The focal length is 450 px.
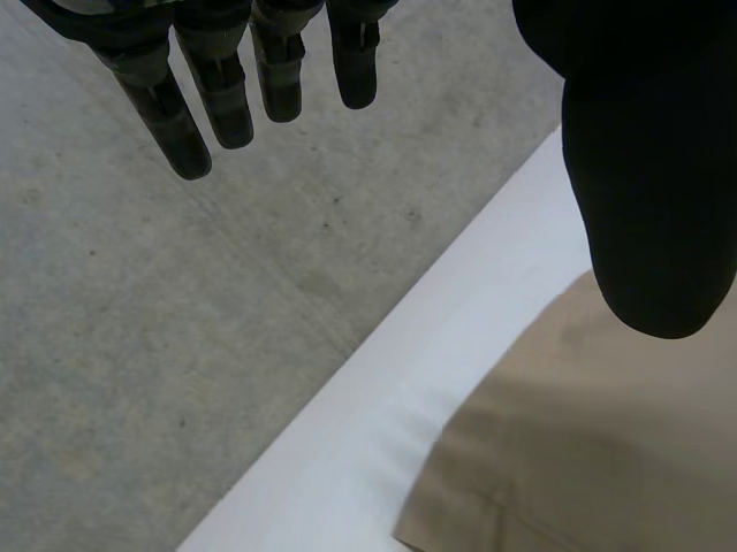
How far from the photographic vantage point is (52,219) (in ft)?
1.668

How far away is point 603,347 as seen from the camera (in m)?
0.277

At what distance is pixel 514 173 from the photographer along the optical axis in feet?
2.484

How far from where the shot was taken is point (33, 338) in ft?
1.625

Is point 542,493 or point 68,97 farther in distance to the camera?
point 68,97

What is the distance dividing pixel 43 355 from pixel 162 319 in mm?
128

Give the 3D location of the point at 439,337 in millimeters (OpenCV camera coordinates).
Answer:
(71, 59, 459)

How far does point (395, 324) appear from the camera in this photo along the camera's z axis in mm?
593

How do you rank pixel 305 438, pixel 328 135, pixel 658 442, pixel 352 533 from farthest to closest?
1. pixel 328 135
2. pixel 305 438
3. pixel 352 533
4. pixel 658 442

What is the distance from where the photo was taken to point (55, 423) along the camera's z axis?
1.633ft

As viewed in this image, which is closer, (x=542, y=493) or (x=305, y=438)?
(x=542, y=493)

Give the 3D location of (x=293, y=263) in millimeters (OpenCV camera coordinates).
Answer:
(-103, -22, 609)

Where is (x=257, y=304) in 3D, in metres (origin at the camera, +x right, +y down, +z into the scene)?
(-0.146, 0.032, 0.588)

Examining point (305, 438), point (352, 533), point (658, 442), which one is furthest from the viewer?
point (305, 438)

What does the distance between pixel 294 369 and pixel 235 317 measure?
0.338 ft

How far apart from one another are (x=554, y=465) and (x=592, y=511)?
3.5 cm

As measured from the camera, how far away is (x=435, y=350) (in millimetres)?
444

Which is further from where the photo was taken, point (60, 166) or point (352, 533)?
point (60, 166)

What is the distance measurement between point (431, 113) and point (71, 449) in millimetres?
655

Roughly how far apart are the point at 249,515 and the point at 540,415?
33.6 cm

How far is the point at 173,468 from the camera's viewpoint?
53.9 centimetres

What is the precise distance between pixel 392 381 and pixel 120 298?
13.14 inches

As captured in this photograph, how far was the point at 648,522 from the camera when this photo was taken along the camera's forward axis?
18.5 cm
